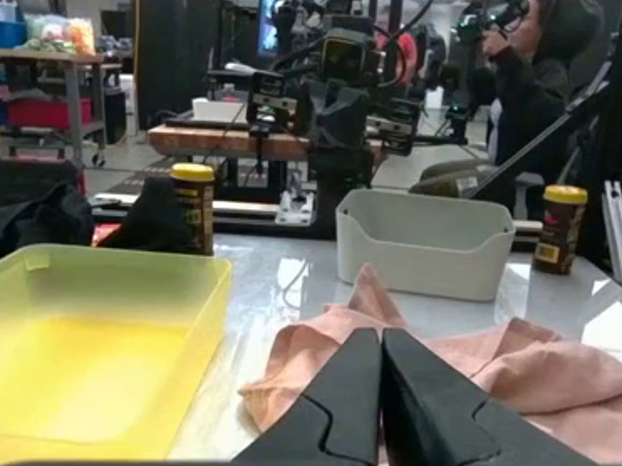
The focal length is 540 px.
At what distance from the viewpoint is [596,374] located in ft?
1.328

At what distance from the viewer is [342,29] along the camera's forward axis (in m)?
0.591

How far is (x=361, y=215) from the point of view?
0.706 meters

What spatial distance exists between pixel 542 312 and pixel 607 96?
33.2 cm

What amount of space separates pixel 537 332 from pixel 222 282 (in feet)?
0.939

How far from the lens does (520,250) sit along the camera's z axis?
76.7 cm

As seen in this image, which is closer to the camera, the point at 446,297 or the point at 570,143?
the point at 446,297

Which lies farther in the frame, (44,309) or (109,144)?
(109,144)

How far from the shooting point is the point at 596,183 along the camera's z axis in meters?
0.738

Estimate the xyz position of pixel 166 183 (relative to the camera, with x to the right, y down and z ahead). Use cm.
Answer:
(-15.9, -5.4, 61.2)

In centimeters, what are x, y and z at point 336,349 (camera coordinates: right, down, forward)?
(1.9, 8.7, 40.1)

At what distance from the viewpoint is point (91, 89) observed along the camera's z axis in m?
4.403

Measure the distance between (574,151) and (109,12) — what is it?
13.635 feet

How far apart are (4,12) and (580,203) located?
420.9cm

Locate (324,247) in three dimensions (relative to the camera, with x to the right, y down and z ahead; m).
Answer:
(0.019, 0.020, 0.733)

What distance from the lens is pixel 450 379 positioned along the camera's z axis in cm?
7.8

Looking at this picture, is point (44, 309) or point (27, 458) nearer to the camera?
point (27, 458)

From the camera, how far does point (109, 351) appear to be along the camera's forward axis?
0.455 metres

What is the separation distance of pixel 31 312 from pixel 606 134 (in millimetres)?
715

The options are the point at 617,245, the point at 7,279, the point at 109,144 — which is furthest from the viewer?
the point at 109,144

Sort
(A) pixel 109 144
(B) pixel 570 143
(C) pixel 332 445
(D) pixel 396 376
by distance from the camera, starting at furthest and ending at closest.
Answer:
(A) pixel 109 144
(B) pixel 570 143
(D) pixel 396 376
(C) pixel 332 445

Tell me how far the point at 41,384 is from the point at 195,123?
1639 mm

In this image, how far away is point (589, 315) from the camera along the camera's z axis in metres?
0.570
